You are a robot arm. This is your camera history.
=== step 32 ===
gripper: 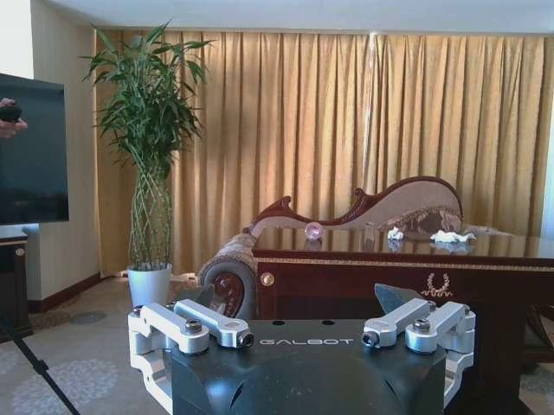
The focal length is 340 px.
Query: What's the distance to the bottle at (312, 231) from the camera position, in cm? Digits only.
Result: 121
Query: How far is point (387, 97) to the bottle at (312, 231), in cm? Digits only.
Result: 240
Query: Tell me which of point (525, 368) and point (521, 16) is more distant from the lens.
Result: point (521, 16)
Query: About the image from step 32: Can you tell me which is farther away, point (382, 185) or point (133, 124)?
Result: point (382, 185)
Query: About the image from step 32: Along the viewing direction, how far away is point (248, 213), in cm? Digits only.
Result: 325
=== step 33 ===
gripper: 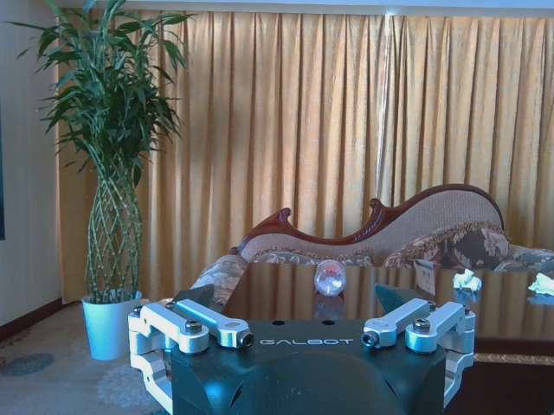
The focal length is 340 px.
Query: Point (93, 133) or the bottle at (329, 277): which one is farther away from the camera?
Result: point (93, 133)
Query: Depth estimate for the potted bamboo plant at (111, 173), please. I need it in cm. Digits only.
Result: 197
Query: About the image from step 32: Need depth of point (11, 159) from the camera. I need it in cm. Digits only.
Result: 213
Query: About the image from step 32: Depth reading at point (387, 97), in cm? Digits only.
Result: 314
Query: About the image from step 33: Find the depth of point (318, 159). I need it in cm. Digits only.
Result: 265
